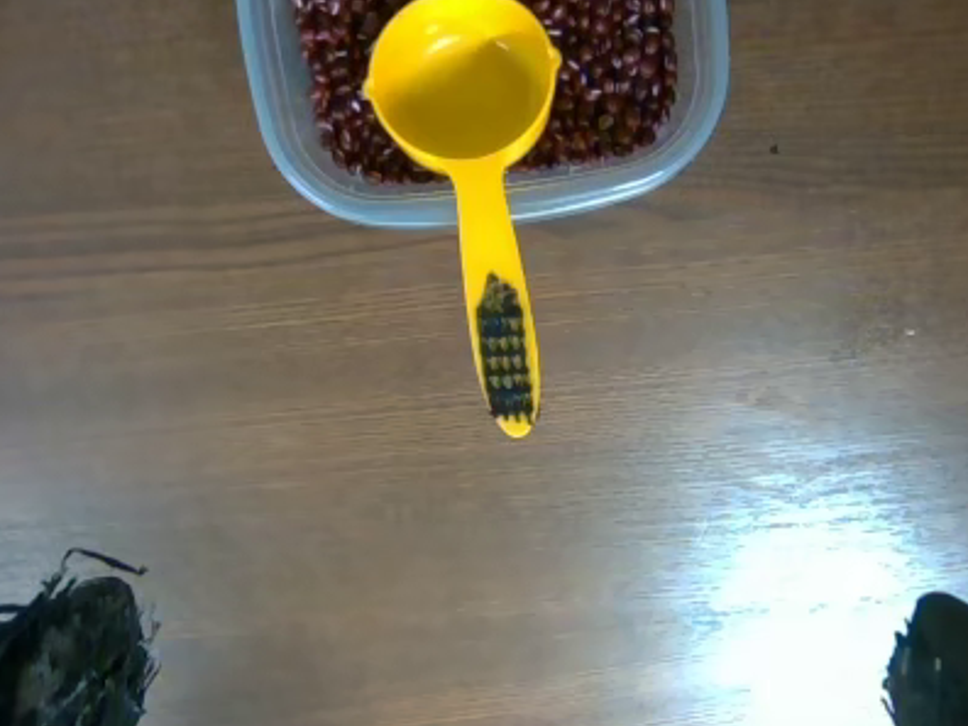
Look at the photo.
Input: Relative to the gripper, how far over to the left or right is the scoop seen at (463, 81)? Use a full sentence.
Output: The off-center distance of the scoop seen at (463, 81) from the gripper centerline is 24 millimetres to the left.
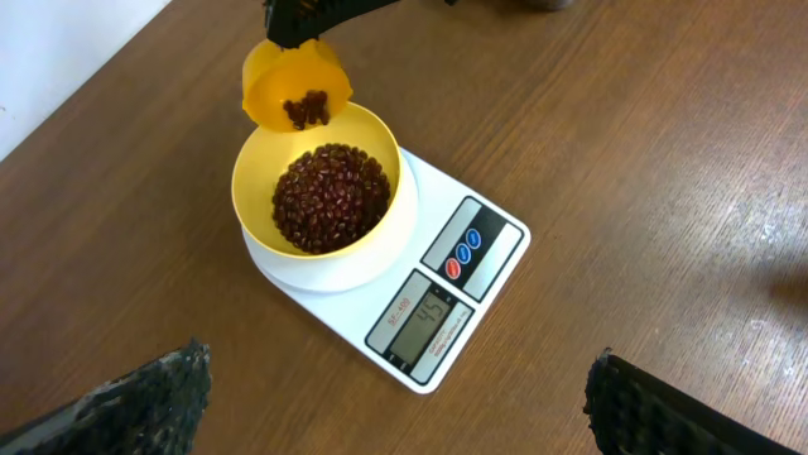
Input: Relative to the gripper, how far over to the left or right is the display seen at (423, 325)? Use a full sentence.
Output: The off-center distance of the display seen at (423, 325) from the gripper centerline is 14 millimetres to the right.
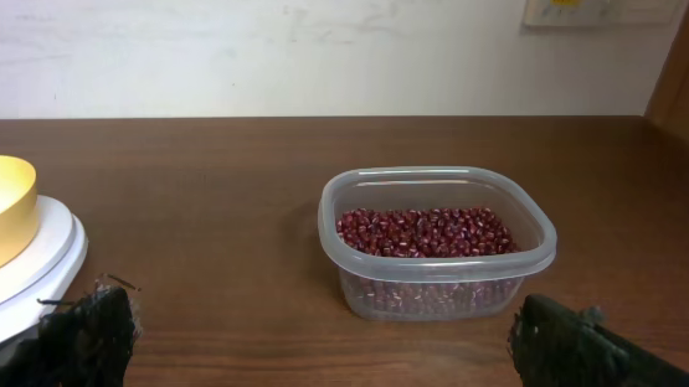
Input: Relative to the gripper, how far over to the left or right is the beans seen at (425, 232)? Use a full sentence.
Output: The off-center distance of the beans seen at (425, 232) from the gripper centerline is 75 millimetres to the right.
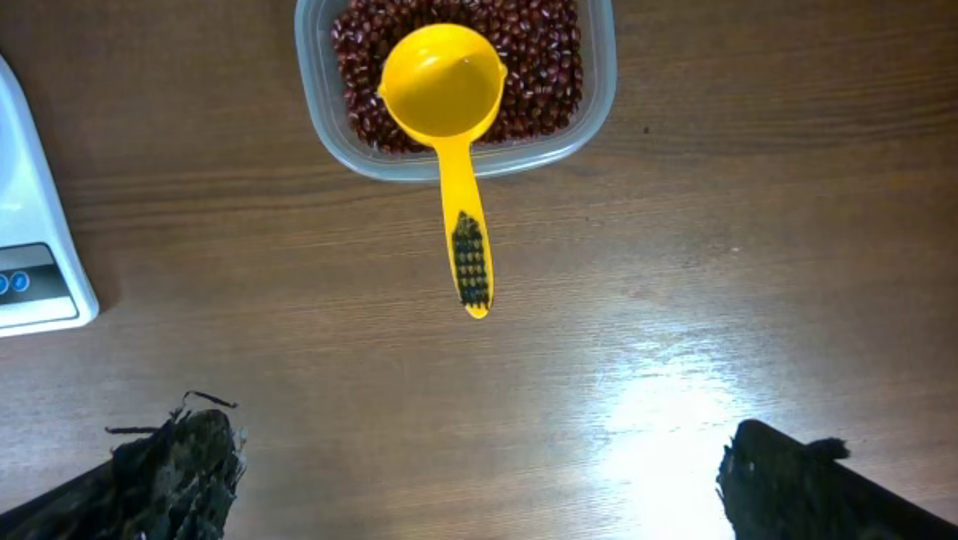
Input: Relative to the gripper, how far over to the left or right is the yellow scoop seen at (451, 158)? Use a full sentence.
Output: The off-center distance of the yellow scoop seen at (451, 158) from the gripper centerline is 19 millimetres to the left.
